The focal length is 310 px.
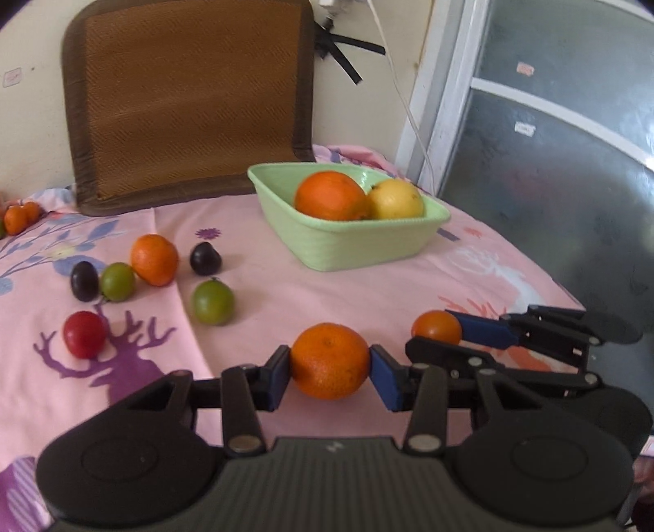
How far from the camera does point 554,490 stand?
0.037 metres

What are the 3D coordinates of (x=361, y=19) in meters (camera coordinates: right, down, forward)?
(0.050, -0.478, 0.402)

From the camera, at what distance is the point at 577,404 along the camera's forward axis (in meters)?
0.091

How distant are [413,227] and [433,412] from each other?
0.695ft

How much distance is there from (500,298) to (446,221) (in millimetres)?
96

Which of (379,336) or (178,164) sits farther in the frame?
(178,164)

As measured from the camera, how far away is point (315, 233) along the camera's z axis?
22.2 centimetres

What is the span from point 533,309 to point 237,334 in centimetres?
19.4

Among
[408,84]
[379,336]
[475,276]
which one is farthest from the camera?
[408,84]

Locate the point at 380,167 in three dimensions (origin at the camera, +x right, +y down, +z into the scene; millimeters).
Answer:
(93, -226, 574)

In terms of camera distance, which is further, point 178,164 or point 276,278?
point 178,164

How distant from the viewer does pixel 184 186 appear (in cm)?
35.6

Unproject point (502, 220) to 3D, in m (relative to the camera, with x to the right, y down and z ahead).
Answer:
(0.323, -0.117, 0.514)

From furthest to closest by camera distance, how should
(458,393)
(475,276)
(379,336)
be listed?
(475,276) > (379,336) > (458,393)

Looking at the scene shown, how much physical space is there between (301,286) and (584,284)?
48.4cm

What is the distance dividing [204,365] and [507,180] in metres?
0.561

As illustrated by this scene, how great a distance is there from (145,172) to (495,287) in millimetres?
479

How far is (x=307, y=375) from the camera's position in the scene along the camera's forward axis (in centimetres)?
12.9

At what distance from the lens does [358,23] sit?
15.92 inches

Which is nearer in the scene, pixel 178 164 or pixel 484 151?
pixel 178 164

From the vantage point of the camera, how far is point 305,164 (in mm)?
349

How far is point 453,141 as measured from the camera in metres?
0.537

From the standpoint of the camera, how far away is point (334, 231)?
21.7 centimetres
